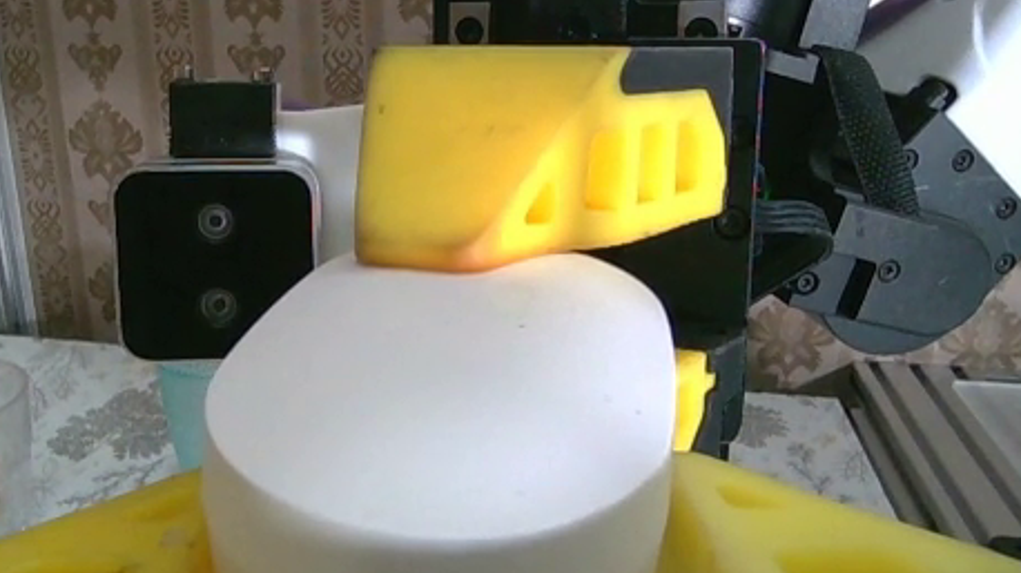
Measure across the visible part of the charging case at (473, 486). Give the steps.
Physical size: about 3.7 cm
Opposite edges: (203, 486), (667, 486)
Size in the image = 667 - 203 = 464 px
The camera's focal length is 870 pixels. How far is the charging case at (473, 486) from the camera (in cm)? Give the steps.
Distance = focal length * physical size / size in the image = 870 * 3.7 / 464 = 6.9 cm
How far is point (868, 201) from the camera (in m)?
0.226
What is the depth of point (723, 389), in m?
0.144
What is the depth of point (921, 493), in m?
0.509
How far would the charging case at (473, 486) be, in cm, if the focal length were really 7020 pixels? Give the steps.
Distance = focal length * physical size / size in the image = 7020 * 3.7 / 464 = 56.0 cm
